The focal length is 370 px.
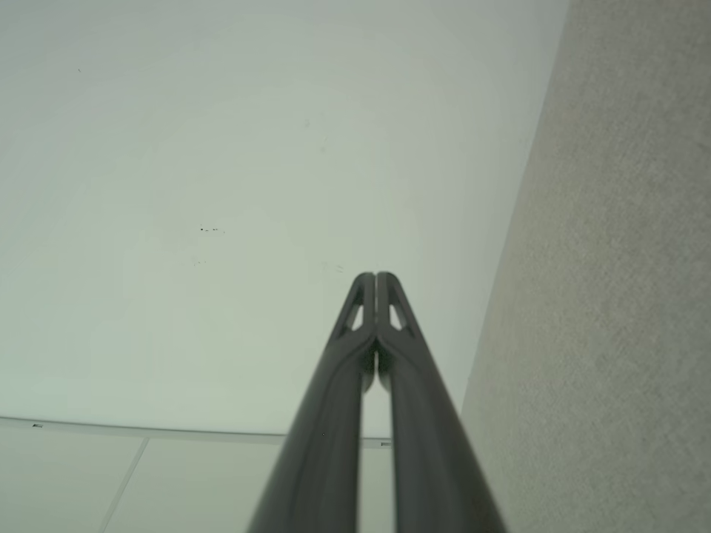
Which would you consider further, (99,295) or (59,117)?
(99,295)

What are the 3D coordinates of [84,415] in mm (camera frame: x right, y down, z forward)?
(-700, 387, 954)

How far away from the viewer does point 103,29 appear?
0.497 metres

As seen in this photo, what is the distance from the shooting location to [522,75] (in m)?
0.503

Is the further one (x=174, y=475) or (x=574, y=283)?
(x=174, y=475)

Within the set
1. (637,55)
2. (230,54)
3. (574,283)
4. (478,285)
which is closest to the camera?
(637,55)

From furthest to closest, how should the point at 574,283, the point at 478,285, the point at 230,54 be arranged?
the point at 478,285 > the point at 230,54 > the point at 574,283

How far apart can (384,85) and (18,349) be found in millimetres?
991

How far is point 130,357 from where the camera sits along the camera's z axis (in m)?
0.860

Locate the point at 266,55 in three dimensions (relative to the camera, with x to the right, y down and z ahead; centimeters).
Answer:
(-12.6, -30.2, 51.5)

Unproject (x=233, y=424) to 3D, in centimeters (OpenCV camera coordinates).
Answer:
(-32.9, 42.9, 100.3)

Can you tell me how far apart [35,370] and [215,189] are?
0.694 m

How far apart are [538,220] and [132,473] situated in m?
0.964

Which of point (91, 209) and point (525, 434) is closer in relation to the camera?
point (525, 434)

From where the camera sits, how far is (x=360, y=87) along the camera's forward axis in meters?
0.534

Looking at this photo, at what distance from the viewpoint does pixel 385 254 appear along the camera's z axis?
694 mm

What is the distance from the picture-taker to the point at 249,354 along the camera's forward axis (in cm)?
84.5

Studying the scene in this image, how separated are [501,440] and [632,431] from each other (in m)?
0.240

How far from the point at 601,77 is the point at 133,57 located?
58.9 centimetres

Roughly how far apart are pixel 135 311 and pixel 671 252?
0.878m

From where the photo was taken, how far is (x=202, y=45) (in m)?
0.510

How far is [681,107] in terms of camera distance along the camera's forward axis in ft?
0.523

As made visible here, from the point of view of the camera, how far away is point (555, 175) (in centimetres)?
29.6
